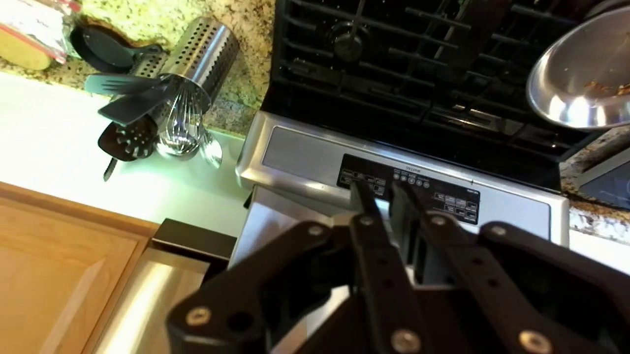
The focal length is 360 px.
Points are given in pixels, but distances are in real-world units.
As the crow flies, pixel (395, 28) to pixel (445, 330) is 68.4 cm.
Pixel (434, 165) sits 82.0 cm from the camera.
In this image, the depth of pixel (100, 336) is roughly 38.2 cm.
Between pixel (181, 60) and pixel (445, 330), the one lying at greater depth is pixel (181, 60).
